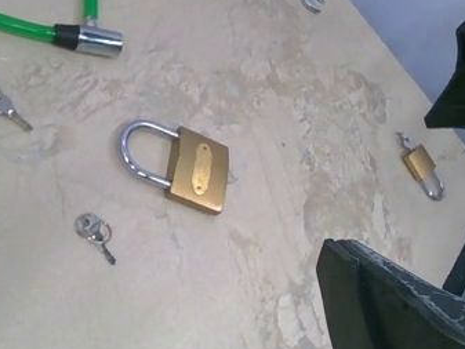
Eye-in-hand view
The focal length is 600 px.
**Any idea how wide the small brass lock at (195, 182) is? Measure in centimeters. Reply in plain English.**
The real width of the small brass lock at (195, 182) is roughly 5.7 cm.

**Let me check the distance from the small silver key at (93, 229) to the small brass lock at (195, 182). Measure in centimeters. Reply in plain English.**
Measured point to point, the small silver key at (93, 229) and the small brass lock at (195, 182) are 9.8 cm apart.

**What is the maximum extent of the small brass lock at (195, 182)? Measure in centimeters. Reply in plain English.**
Taking its longest dimension, the small brass lock at (195, 182) measures about 9.8 cm.

